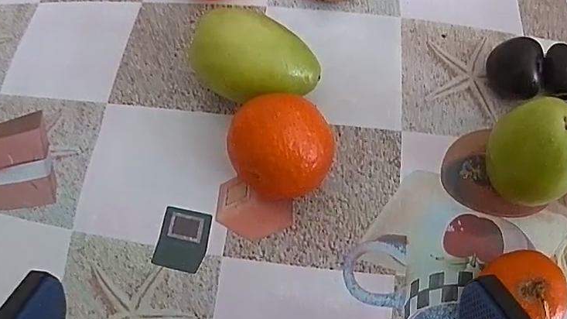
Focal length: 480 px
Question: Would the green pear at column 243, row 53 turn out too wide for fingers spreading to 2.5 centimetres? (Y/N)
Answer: Y.

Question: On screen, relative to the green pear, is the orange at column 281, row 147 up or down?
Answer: Down.

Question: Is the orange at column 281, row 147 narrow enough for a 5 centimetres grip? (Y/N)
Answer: Y.

